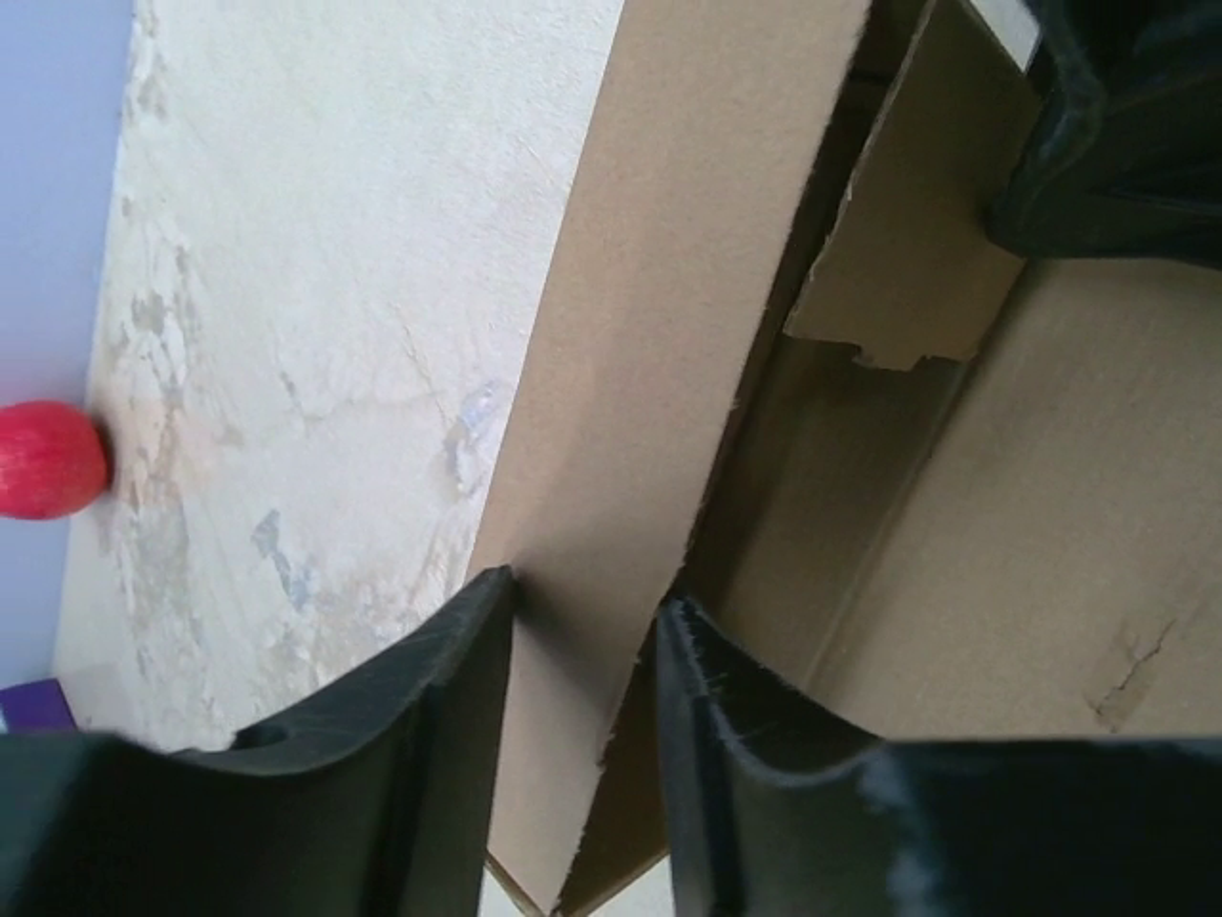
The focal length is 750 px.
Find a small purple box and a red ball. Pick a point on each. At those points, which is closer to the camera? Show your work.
Small purple box: at (31, 707), depth: about 58.2 cm
Red ball: at (52, 457), depth: about 46.1 cm
Comparison: 46.1 < 58.2
Answer: red ball
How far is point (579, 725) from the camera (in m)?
0.139
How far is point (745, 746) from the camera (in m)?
0.068
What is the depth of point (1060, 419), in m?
0.169
